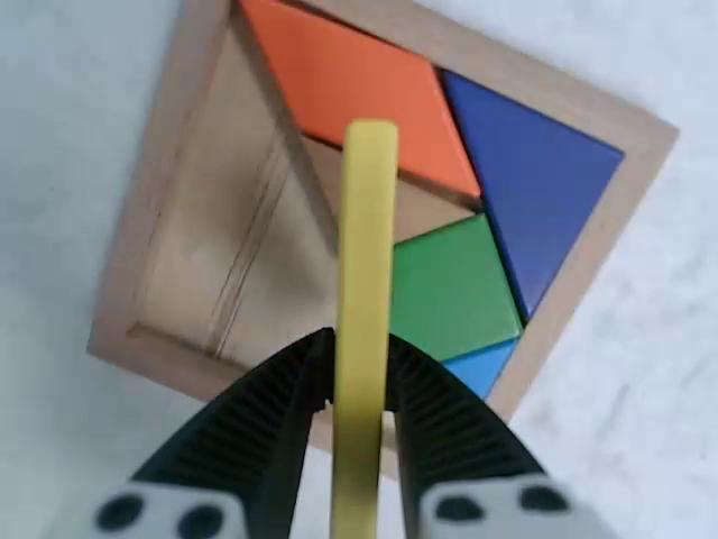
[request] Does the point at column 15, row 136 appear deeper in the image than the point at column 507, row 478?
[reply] Yes.
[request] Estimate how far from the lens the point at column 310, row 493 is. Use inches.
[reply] 6.7 inches.
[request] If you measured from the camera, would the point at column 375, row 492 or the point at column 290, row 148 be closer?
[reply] The point at column 375, row 492.
